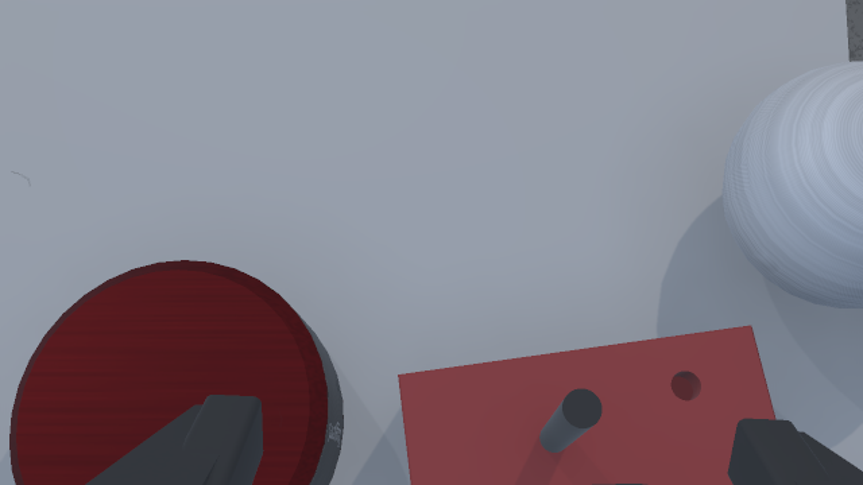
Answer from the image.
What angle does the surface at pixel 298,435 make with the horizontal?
around 1 deg
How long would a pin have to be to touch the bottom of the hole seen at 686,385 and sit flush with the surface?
around 0.3 inches
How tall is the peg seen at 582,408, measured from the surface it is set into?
around 2.3 inches
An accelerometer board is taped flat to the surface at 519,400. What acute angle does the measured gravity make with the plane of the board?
around 90 deg
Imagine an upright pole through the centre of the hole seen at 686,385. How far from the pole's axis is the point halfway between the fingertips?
around 2.1 inches
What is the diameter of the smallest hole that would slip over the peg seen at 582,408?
around 0.3 inches
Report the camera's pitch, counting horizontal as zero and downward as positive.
around 71 deg
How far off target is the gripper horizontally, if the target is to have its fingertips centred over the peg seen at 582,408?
around 0.7 inches
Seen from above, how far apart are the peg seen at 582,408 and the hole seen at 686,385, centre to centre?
around 1.4 inches
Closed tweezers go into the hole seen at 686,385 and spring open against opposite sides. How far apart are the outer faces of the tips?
around 0.3 inches
